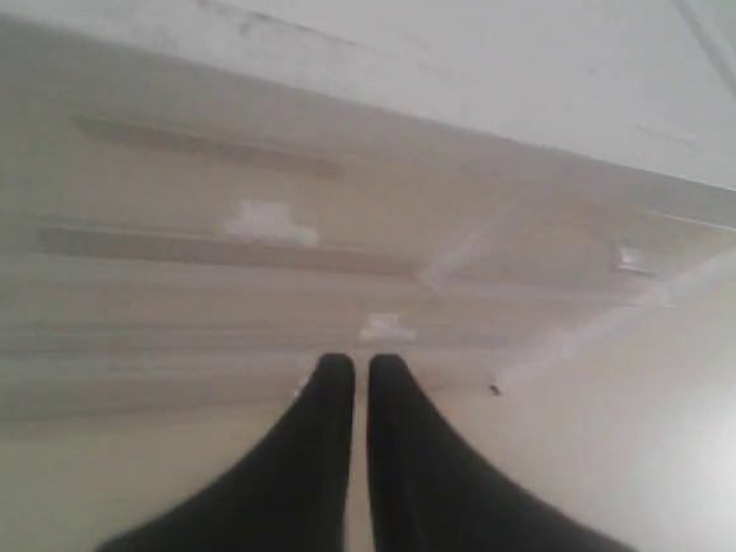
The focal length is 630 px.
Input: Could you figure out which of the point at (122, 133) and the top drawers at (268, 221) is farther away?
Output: The top drawers at (268, 221)
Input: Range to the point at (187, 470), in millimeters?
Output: 328 mm
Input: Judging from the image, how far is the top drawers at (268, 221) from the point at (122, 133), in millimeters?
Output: 57 mm
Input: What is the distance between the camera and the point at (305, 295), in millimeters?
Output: 252 mm
